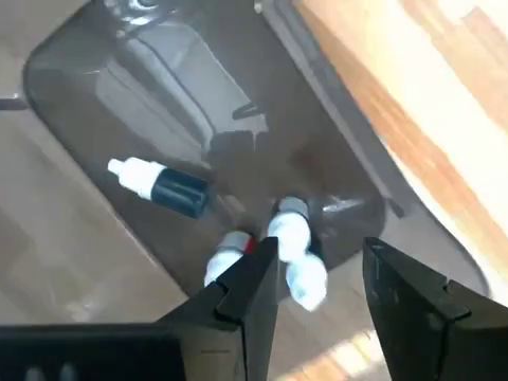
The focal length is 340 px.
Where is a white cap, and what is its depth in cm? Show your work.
Pixel: (135, 170)
Edges: (126, 187), (140, 159)
Size in pixels = √((140 − 126)² + (187 − 159)²) = 31 px
True size ≈ 1.5 cm
Distance from the camera = focal length × true size / size in pixels = 340 × 1.5 / 31 = 16.5 cm
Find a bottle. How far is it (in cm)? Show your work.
Pixel: (164, 185)
Edges: (108, 163), (206, 202)
Size in pixels = √((206 − 108)² + (202 − 163)²) = 105 px
True size ≈ 5.1 cm
Distance from the camera = focal length × true size / size in pixels = 340 × 5.1 / 105 = 16.5 cm
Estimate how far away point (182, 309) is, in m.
0.062
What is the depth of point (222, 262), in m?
0.148
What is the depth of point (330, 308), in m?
0.190
